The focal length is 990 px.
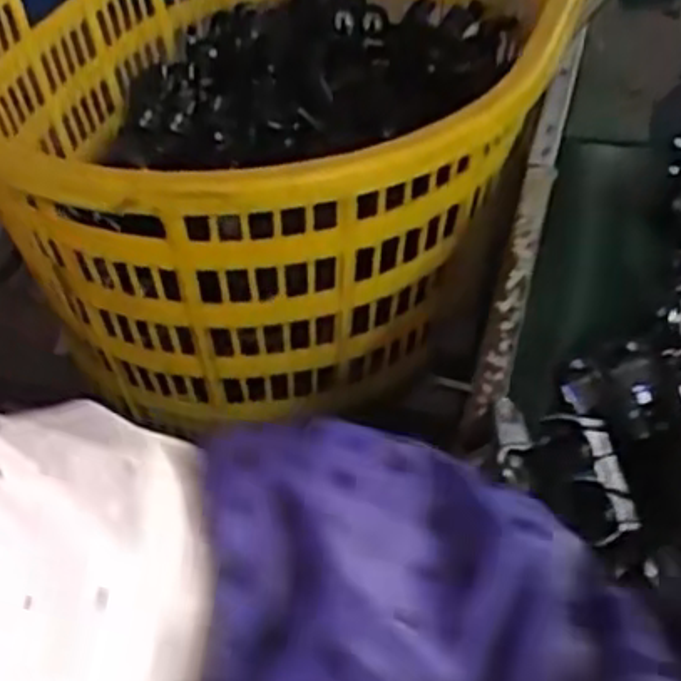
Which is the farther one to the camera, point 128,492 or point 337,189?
point 337,189

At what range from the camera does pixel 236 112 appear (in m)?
1.071

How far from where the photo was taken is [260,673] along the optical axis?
0.258m

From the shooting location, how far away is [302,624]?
0.840 ft

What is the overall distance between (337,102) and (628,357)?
59.4 cm

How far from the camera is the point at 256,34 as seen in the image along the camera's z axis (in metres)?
1.094

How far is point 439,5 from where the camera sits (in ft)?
3.492

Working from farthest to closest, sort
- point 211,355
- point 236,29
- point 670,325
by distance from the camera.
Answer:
point 236,29 > point 211,355 > point 670,325

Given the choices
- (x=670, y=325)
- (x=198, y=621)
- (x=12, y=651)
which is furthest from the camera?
(x=670, y=325)

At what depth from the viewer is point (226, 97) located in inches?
42.21

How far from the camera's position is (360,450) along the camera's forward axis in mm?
296

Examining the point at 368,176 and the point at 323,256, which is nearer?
the point at 368,176

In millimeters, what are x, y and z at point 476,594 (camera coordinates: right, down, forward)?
(37, 70, 268)

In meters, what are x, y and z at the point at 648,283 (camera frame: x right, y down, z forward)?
(0.178, -0.032, 0.580)

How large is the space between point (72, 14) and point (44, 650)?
88.1cm

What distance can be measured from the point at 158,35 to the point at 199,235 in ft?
1.697

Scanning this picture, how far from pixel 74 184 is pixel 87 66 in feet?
1.475

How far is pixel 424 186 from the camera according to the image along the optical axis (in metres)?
0.691

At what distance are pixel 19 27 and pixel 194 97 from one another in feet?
0.628

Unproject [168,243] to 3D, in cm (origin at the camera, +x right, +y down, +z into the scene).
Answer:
(-11.3, -6.3, 65.8)

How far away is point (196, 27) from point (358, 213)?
0.533 m

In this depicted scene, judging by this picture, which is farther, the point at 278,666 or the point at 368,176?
the point at 368,176

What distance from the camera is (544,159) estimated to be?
28.99 inches
